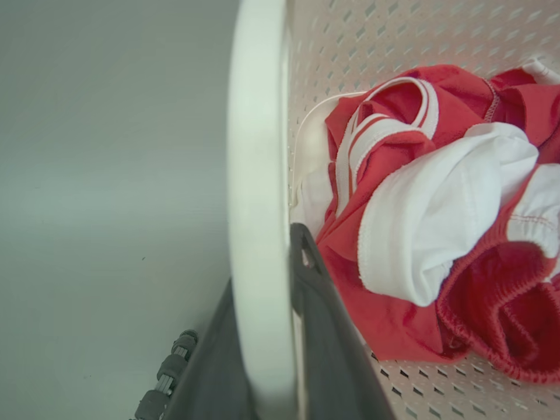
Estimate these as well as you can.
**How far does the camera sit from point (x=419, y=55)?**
approx. 18.4 centimetres

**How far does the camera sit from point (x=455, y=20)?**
approx. 17.0 centimetres

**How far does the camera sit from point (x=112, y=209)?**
approx. 32.0 centimetres

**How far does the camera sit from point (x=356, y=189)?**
approx. 14.7 centimetres

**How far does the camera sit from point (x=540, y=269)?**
approx. 12.5 centimetres

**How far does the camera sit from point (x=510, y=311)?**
approx. 13.9 centimetres

